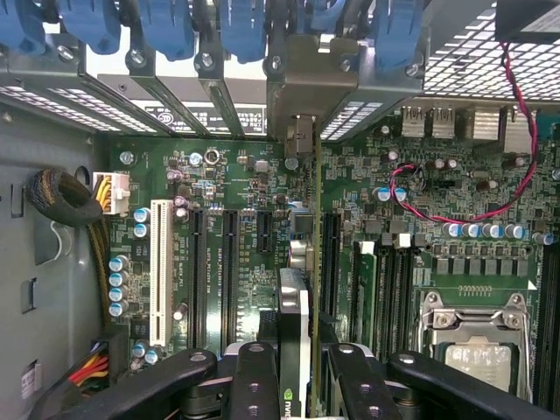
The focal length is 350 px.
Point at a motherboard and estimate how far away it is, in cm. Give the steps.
Position in the image: (220, 214)
Opposite edges: (111, 220), (541, 266)
Size in the image = sqrt((541 - 111)**2 + (266 - 220)**2) = 432 px
Real size ~ 27.4 cm
Distance = focal length * real size / size in the image = 350 * 27.4 / 432 = 22.2 cm
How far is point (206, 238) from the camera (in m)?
0.212
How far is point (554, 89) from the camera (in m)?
0.159
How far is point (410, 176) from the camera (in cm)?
21.2
